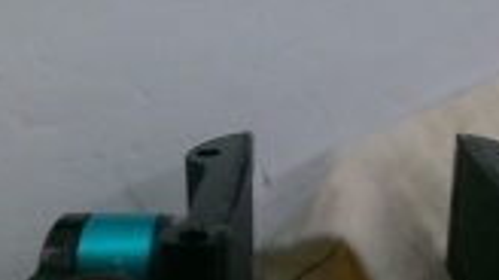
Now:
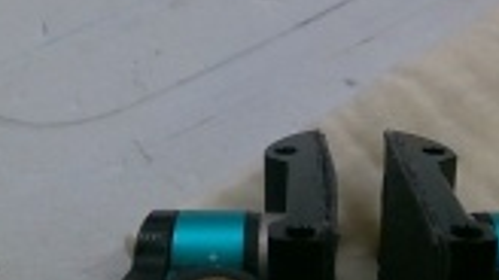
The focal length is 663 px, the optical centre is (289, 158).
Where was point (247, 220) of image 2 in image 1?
on the gripper
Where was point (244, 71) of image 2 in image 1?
hidden
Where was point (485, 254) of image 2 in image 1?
on the gripper
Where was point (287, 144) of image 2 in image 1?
on the gripper
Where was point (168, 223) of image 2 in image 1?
on the gripper
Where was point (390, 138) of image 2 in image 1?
on the gripper
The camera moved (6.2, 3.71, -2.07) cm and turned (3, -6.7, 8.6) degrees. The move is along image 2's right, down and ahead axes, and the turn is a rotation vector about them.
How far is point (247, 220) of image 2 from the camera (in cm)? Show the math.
Same point in image 1: it moves with the camera, so can't triangulate
Depth by eye ≈ 8.3 cm
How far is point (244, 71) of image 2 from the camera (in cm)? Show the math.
Same point in image 1: hidden, so can't triangulate
Depth by eye ≈ 13.7 cm
